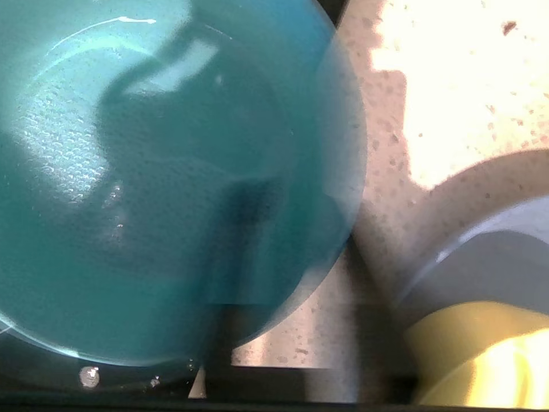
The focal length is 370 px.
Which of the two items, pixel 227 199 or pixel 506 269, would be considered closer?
pixel 227 199

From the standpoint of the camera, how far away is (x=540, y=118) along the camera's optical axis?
172mm

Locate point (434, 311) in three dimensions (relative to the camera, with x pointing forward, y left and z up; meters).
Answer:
(0.174, -0.074, -0.049)

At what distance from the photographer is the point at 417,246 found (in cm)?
17.2

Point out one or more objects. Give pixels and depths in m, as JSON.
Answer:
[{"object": "bowl", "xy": [91, 172], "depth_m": 0.138}]

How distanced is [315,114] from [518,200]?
111mm

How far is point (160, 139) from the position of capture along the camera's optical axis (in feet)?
0.458

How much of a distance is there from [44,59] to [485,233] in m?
0.193

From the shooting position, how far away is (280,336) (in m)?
0.169

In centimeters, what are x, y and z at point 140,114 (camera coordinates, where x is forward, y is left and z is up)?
(13.7, 5.0, 3.4)

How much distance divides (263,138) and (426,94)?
2.94 inches

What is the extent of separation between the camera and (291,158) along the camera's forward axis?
139 millimetres

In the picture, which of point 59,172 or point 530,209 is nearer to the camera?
point 59,172

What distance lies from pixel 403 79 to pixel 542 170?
0.082m

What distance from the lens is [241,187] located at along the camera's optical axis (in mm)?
142

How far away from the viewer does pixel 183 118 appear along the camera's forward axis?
5.47 inches

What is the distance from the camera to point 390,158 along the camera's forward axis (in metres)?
0.163
